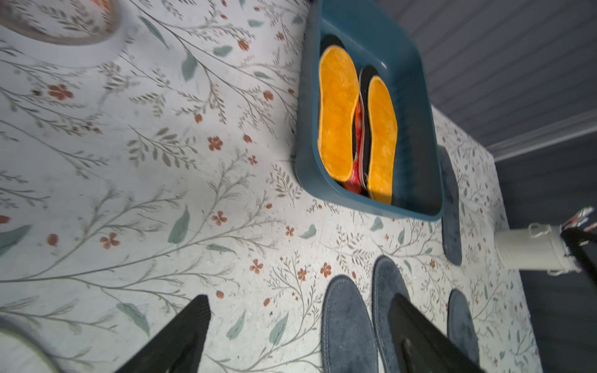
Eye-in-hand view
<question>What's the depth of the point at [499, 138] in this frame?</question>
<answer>0.659 m.</answer>
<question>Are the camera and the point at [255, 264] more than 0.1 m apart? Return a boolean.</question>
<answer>True</answer>
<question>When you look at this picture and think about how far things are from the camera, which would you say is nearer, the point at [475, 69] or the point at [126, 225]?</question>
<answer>The point at [126, 225].</answer>
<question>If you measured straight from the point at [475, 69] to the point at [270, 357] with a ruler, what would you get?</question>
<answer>0.669 m.</answer>
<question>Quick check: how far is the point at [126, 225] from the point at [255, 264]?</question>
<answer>0.120 m.</answer>
